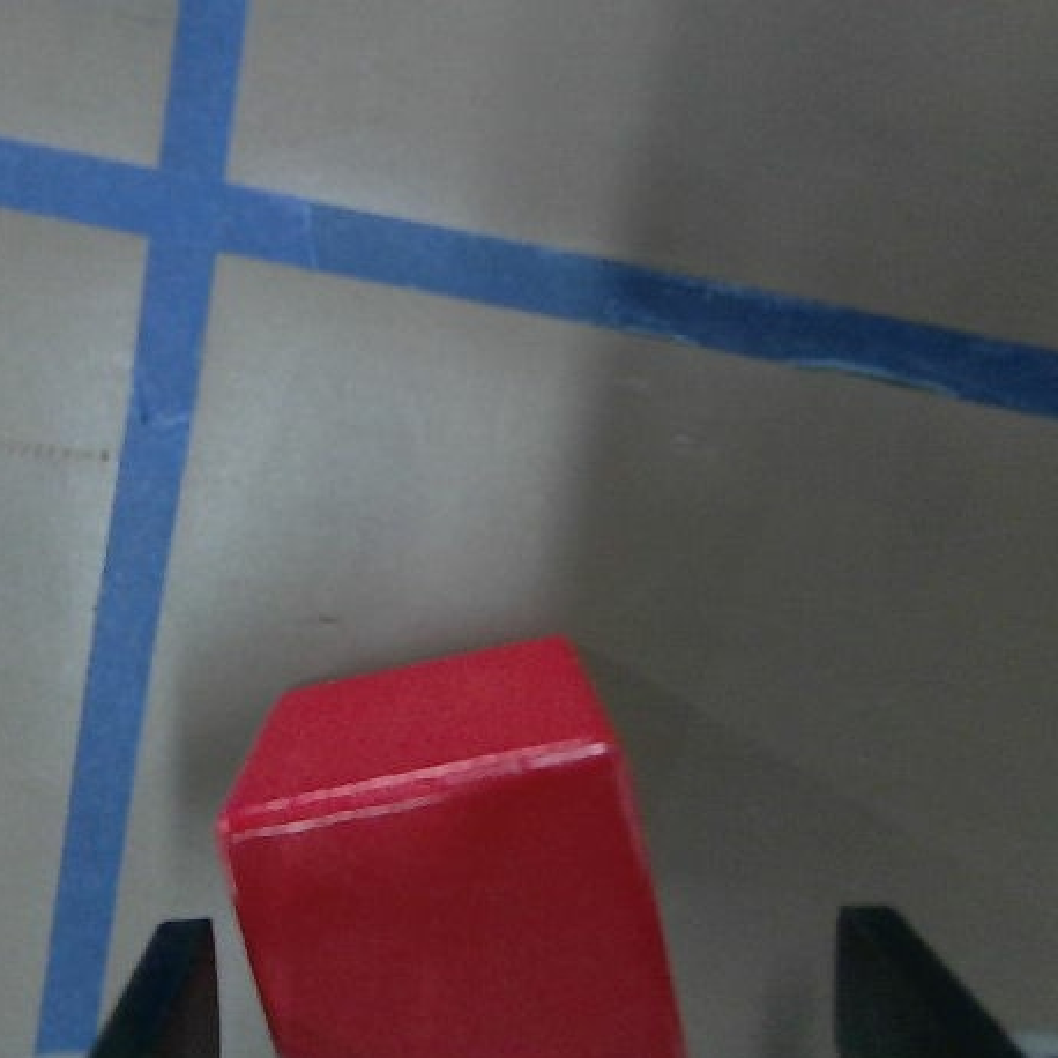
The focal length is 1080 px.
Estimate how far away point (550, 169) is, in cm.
15.2
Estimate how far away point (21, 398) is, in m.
0.158
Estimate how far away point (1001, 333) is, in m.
0.157
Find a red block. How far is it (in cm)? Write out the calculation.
Pixel: (433, 837)
Edge pixels: (247, 946), (645, 863)
Apparent size = sqrt((645 - 247)^2 + (946 - 863)^2) = 407 px
Actual size: about 4.6 cm
Distance = focal length * actual size / apparent size = 1080 * 4.6 / 407 = 12.2 cm
